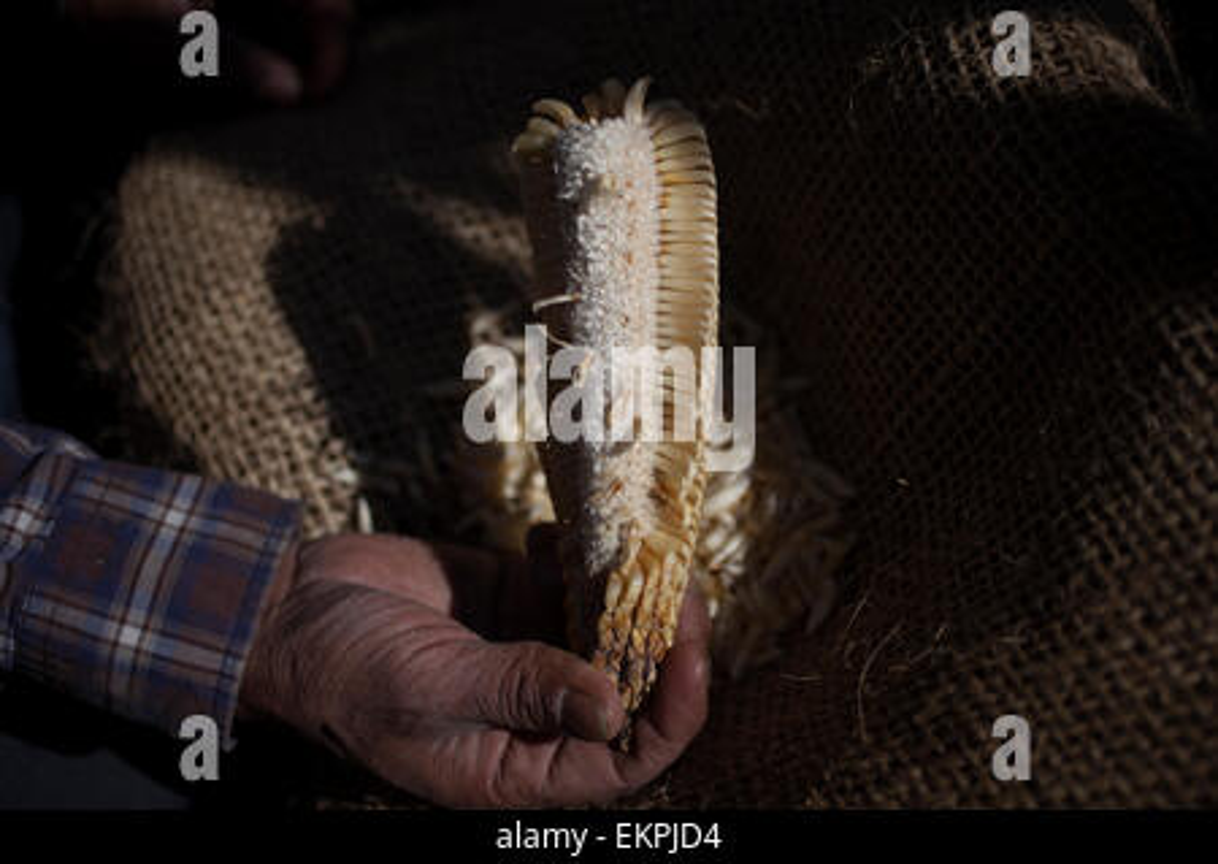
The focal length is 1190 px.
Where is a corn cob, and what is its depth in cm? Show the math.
Location: (607, 301)
Edge pixels: (618, 85), (634, 708)
Size in the image = sqrt((634 - 618)^2 + (708 - 85)^2) = 623 px
Physical size: about 17.5 cm
Depth = focal length * physical size / size in the image = 1190 * 17.5 / 623 = 33.4 cm
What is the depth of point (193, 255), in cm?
44.3
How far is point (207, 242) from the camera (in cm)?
44.5
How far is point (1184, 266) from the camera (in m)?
0.31
